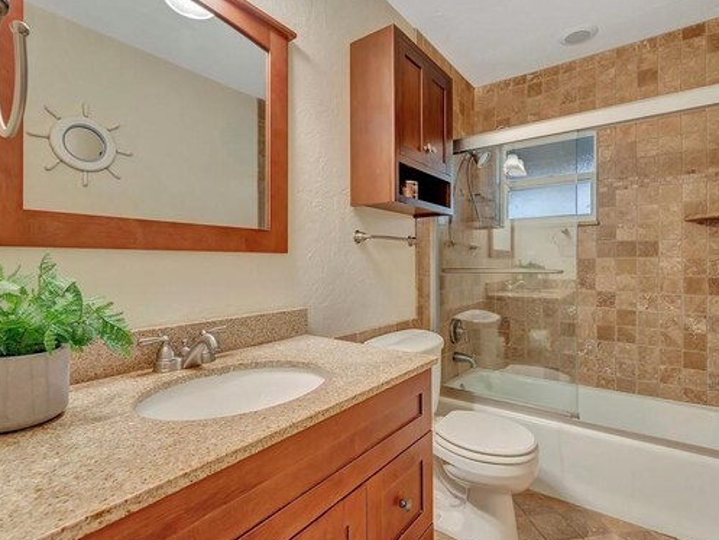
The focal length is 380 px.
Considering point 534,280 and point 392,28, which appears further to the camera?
point 534,280

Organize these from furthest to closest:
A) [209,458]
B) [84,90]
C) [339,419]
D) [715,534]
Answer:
[715,534] → [84,90] → [339,419] → [209,458]

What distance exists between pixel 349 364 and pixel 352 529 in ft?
1.19

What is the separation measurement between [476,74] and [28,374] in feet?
9.32

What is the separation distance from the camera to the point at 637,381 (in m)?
2.24

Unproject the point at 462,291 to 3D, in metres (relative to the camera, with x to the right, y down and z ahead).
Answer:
(0.65, 0.13, 2.37)

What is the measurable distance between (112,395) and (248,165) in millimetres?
779

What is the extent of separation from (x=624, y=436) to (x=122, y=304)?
6.59ft

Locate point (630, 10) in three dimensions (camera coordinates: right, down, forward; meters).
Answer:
(1.41, -1.34, 1.90)

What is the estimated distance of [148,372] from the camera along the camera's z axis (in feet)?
3.28

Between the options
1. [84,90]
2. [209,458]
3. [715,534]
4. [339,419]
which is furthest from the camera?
[715,534]

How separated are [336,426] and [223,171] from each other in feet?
2.84

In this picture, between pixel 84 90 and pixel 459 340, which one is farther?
pixel 459 340

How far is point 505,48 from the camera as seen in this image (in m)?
2.27

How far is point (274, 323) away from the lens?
4.34ft

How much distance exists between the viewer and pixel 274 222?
53.0 inches

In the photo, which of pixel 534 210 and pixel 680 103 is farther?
pixel 534 210

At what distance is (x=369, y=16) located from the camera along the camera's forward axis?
5.92 ft

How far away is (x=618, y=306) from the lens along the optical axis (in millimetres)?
2315

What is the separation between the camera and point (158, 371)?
1.00 m

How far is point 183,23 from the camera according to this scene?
3.71ft

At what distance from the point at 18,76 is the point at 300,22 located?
110 cm

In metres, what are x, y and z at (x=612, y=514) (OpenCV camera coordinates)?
(1.11, 1.07, 1.63)
